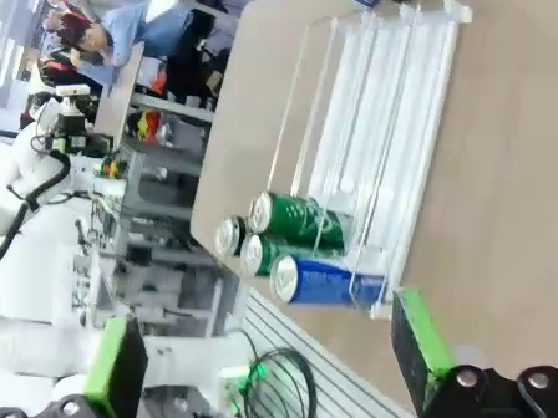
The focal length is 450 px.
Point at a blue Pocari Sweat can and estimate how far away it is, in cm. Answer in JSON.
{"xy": [300, 280], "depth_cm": 45.6}
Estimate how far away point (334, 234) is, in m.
0.579
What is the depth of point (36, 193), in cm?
89.3
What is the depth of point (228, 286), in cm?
281.3
